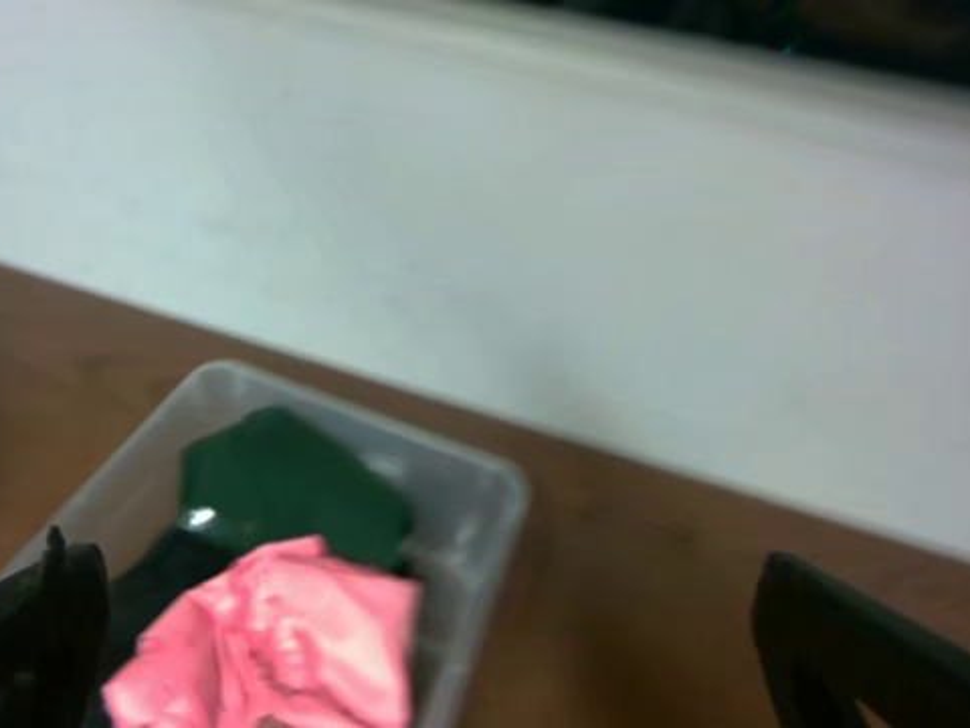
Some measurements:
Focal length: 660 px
in-plane offset from the gripper's centerline to the pink garment at pixel [283, 631] (cm): left by 8.8; down by 24.0
